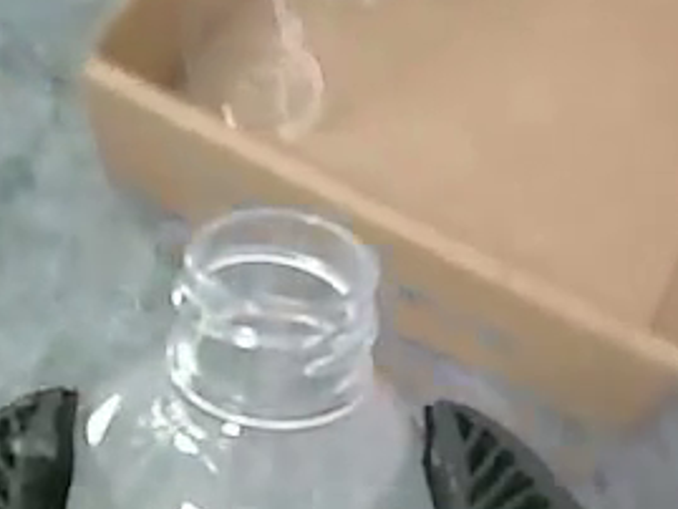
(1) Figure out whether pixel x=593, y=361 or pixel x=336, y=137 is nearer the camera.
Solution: pixel x=593, y=361
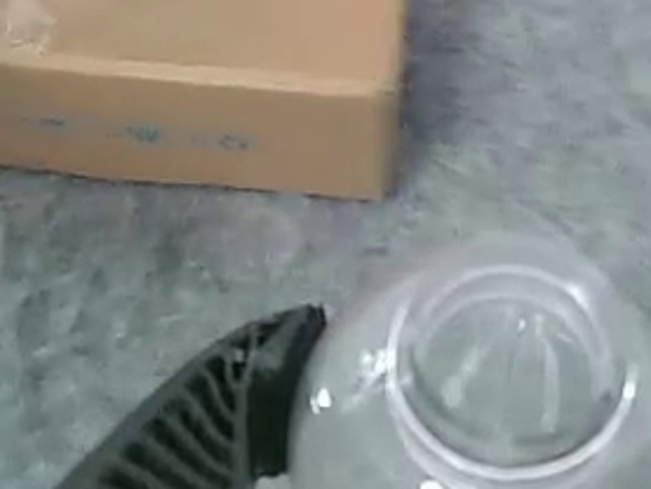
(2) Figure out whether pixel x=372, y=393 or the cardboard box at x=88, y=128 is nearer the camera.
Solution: pixel x=372, y=393
